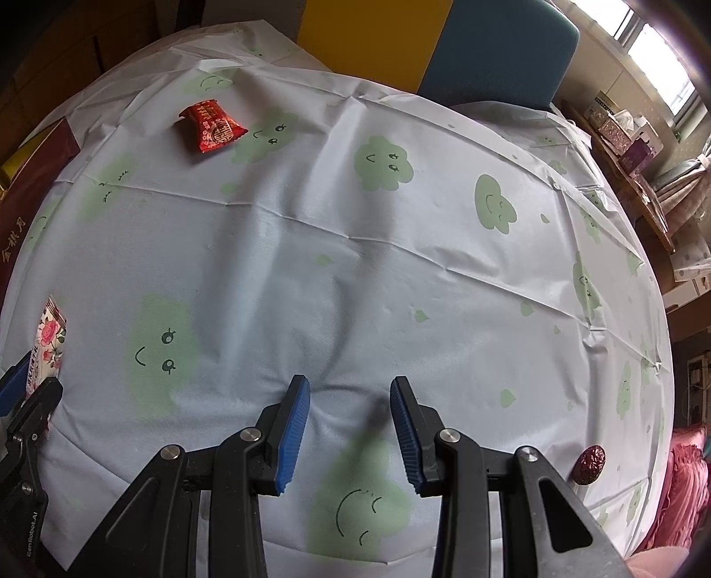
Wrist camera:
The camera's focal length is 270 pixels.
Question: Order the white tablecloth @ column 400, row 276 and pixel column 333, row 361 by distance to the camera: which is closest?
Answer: Pixel column 333, row 361

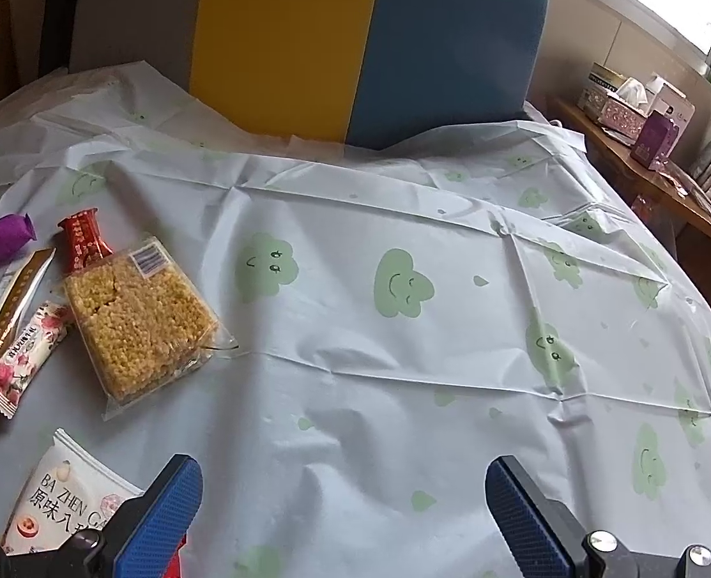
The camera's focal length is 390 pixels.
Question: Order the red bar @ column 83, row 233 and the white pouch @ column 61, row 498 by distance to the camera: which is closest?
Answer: The white pouch

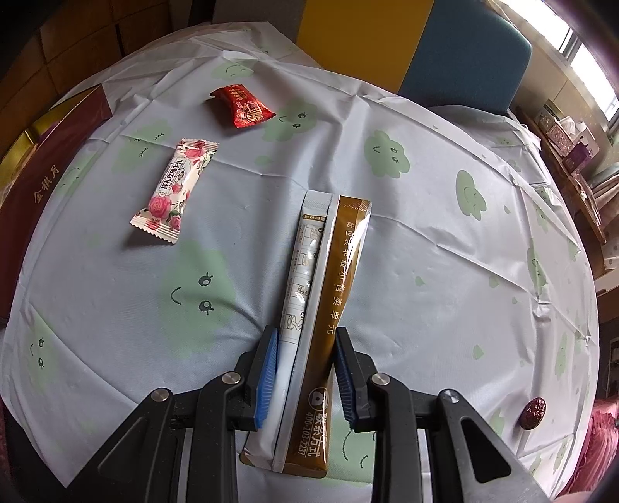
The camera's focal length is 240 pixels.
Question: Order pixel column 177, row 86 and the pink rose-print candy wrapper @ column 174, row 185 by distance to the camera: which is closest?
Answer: The pink rose-print candy wrapper @ column 174, row 185

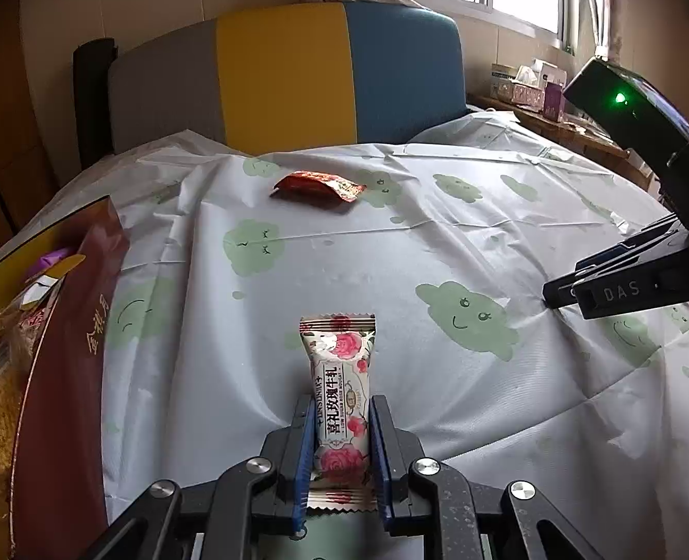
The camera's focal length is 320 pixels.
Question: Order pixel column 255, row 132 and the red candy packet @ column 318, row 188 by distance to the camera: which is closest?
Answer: The red candy packet @ column 318, row 188

